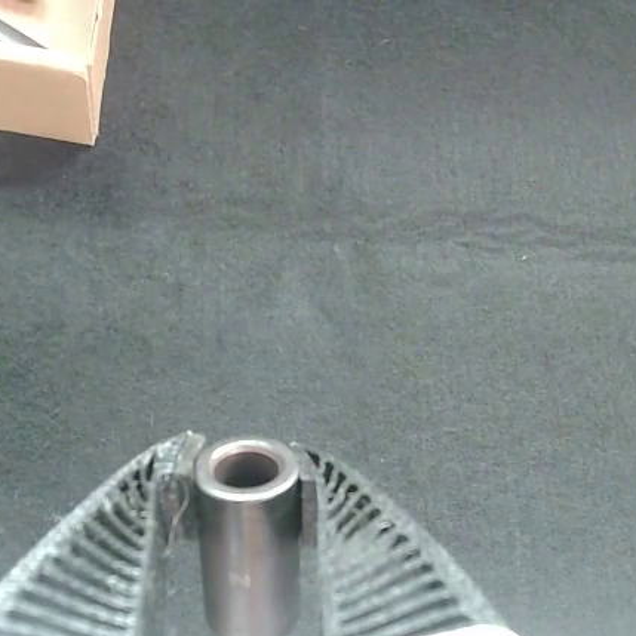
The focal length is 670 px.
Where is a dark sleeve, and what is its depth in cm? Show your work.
Location: (243, 556)
Opposite edges: (199, 544), (300, 544)
Size in pixels = 300 - 199 = 101 px
Physical size ≈ 1.8 cm
Depth = focal length * physical size / size in pixels = 670 * 1.8 / 101 = 11.9 cm
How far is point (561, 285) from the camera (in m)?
0.273
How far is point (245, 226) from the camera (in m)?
0.250
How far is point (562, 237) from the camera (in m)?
0.279
